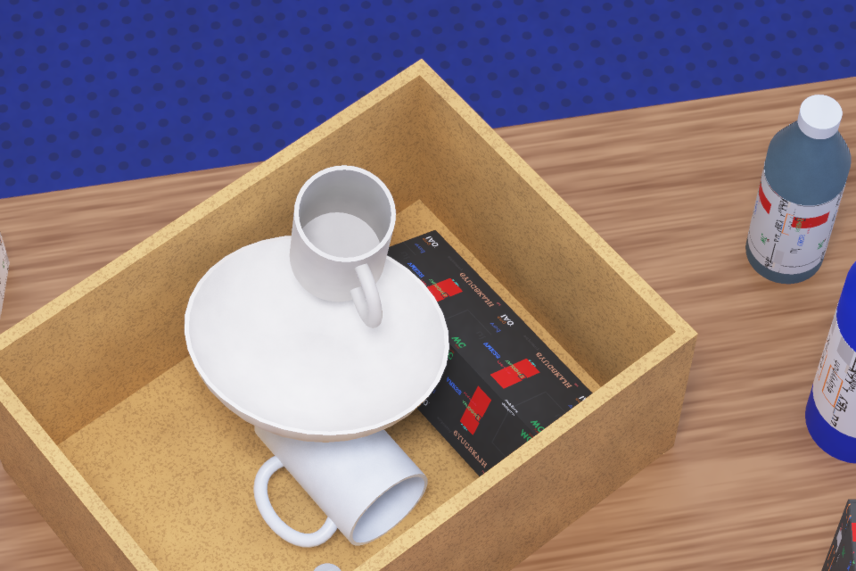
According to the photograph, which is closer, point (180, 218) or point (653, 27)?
point (180, 218)

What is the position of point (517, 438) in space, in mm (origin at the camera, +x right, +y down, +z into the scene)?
(64, 108, 1623)

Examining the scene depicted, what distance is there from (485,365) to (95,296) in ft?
0.923

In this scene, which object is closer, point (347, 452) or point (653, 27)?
point (347, 452)

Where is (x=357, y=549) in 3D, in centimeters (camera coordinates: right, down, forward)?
(-5.2, 19.2, 166.7)

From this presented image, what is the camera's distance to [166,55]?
8.992 feet

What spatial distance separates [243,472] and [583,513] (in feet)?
0.830

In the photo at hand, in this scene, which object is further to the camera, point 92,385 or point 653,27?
point 653,27

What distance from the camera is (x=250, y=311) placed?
5.451 feet

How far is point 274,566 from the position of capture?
1.659m

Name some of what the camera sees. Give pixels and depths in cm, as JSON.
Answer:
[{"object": "mug", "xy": [343, 485], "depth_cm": 162.1}, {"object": "bowl", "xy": [312, 347], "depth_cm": 165.9}]

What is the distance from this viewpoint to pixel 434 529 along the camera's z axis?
1.493 m

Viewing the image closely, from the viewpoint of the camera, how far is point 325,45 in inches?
108.27

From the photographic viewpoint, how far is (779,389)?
1.740 meters

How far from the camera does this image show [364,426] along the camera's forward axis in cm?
160.2

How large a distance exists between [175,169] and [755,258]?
104.0cm

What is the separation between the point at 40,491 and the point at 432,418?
0.946ft

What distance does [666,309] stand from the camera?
1578 mm
